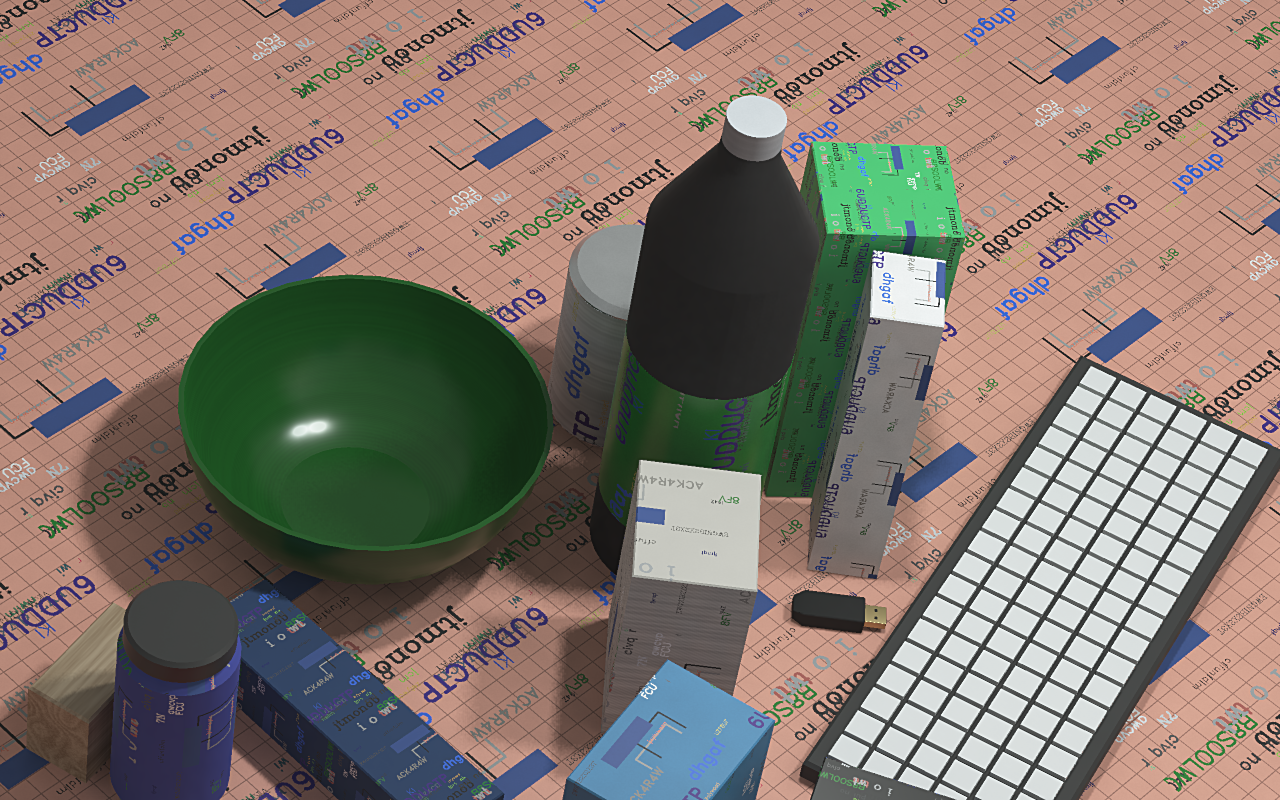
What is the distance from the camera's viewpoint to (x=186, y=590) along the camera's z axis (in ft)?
6.370

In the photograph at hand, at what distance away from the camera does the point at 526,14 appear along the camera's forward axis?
2.452 meters

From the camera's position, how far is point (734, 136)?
6.386 feet

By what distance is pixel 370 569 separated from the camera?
205.3 cm

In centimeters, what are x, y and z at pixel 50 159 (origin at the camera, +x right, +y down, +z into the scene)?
(-34.1, -13.9, 231.1)

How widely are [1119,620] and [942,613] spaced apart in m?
0.097

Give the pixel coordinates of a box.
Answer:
(876, 413)

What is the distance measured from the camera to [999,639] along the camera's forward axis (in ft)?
6.997

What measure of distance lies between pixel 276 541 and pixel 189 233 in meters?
0.299

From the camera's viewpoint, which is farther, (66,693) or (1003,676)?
(1003,676)

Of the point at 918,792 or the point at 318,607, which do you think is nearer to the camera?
the point at 918,792

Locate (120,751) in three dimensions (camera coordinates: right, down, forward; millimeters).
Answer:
(-256, 174, 1974)

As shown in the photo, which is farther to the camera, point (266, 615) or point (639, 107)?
point (639, 107)

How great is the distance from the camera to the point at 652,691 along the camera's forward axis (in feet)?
6.210

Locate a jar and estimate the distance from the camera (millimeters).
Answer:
(175, 694), 1922 millimeters

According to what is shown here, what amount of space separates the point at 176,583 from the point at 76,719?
93 mm

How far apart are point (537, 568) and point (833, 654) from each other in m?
0.165

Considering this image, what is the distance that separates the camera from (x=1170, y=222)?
94.51 inches

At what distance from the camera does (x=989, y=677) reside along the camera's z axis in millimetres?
2114
